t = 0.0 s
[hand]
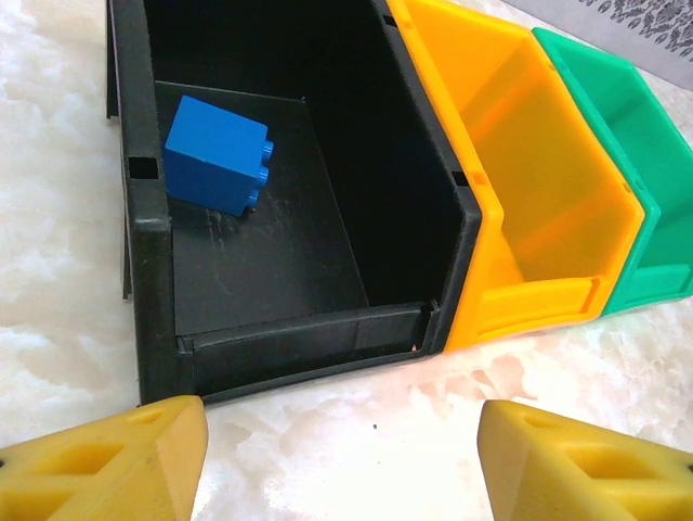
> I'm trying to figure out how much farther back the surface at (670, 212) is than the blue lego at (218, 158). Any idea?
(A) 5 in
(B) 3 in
(A) 5 in
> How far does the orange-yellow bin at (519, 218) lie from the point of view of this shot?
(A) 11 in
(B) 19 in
(A) 11 in
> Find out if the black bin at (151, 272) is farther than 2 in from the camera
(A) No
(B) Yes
(B) Yes
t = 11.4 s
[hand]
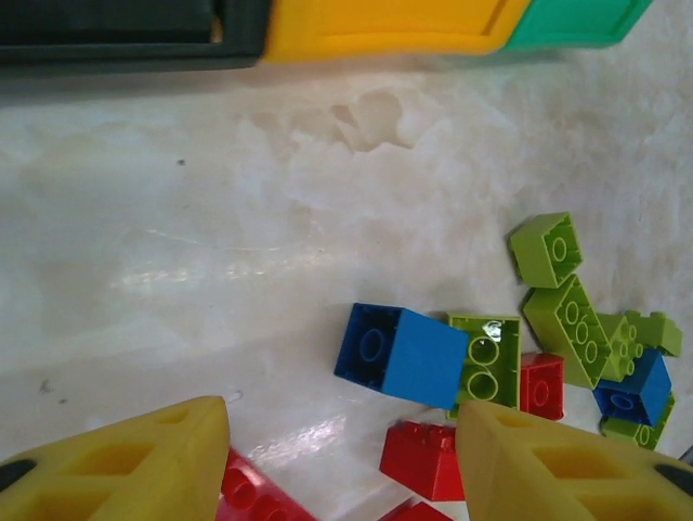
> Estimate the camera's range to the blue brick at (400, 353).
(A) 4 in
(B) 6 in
(B) 6 in
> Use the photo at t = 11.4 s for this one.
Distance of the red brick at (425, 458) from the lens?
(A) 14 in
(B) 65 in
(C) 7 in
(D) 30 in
(C) 7 in
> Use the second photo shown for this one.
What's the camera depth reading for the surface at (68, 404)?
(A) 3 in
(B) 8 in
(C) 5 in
(C) 5 in
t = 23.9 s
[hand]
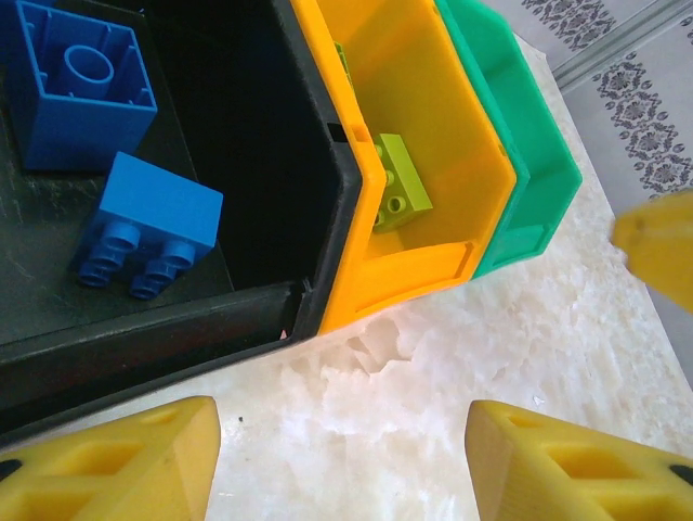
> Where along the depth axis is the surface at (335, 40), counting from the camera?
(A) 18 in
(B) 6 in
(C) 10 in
(C) 10 in
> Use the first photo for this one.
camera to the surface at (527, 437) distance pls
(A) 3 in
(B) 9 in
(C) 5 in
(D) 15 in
(A) 3 in
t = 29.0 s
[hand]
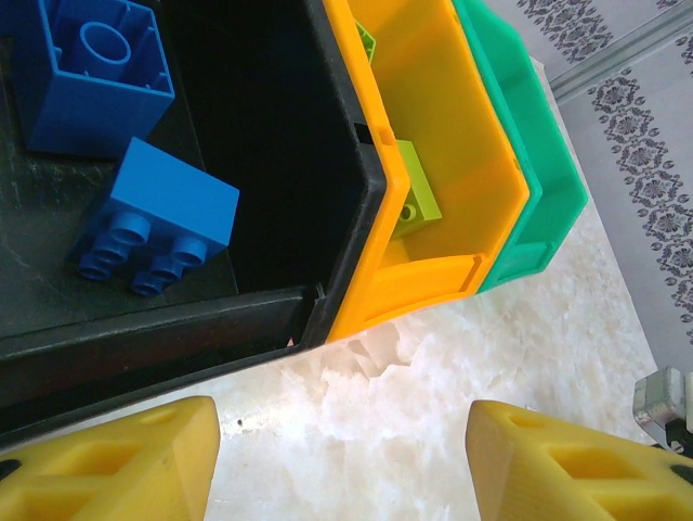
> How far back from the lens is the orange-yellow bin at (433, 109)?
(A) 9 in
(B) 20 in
(A) 9 in
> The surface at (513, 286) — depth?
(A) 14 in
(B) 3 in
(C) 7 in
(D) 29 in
(A) 14 in
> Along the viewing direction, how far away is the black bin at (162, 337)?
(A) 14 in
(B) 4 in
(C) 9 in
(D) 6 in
(B) 4 in
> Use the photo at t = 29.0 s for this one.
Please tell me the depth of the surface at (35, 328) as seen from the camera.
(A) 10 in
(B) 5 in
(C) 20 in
(B) 5 in
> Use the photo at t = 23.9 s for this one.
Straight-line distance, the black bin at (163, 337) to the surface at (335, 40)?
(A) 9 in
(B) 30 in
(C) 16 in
(A) 9 in
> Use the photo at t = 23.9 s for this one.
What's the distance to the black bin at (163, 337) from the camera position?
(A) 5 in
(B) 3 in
(A) 5 in
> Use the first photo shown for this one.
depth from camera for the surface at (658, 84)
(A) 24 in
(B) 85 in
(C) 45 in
(A) 24 in
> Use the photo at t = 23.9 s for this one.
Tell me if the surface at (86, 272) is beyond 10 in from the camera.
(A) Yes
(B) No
(B) No
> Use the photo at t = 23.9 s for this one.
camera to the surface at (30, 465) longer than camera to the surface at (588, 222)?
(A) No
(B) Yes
(A) No
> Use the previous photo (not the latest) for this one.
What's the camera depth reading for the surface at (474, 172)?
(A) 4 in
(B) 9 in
(B) 9 in
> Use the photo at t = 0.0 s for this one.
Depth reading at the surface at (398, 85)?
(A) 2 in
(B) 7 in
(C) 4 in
(B) 7 in
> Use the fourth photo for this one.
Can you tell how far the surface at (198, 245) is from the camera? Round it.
5 in.
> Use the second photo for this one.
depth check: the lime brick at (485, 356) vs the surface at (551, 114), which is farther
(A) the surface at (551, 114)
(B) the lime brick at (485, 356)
(A) the surface at (551, 114)
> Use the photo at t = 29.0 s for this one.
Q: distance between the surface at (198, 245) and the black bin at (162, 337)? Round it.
1 in.
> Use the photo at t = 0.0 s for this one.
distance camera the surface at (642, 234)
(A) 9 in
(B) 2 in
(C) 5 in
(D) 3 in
(A) 9 in
